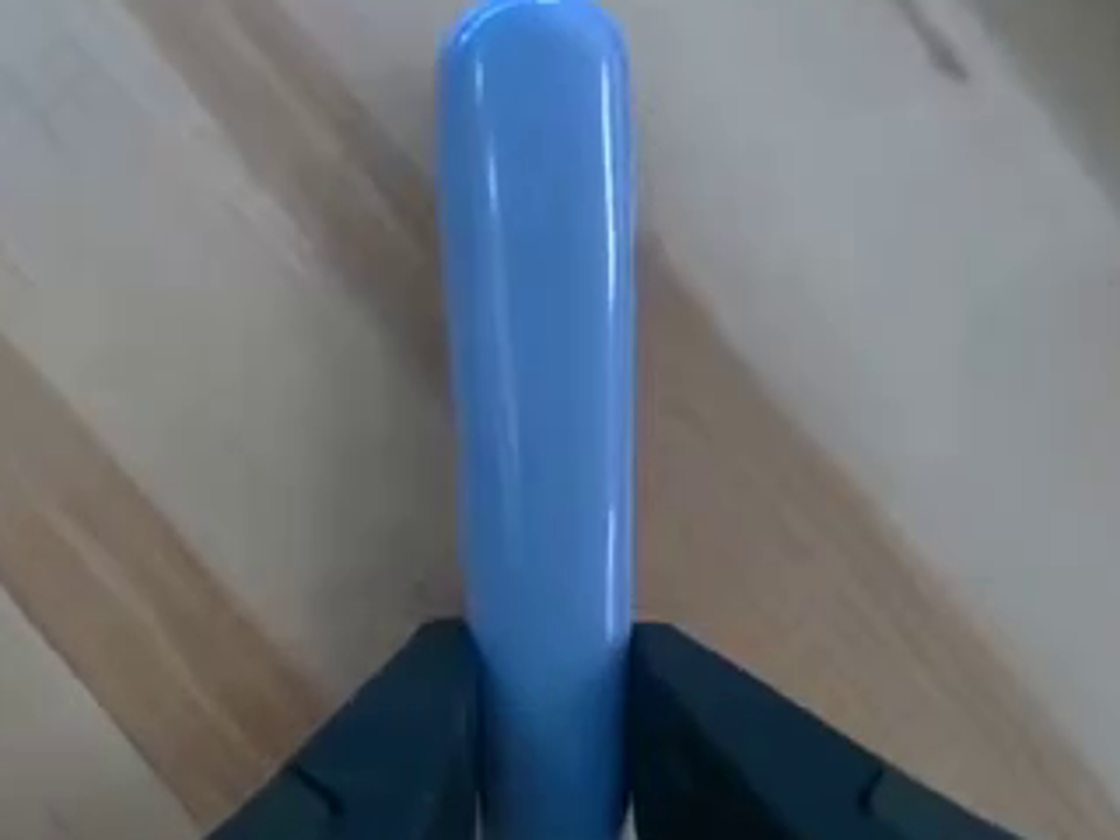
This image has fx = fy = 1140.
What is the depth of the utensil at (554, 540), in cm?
9.3
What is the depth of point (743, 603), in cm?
11.2
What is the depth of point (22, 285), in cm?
10.5
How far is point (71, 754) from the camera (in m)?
0.105
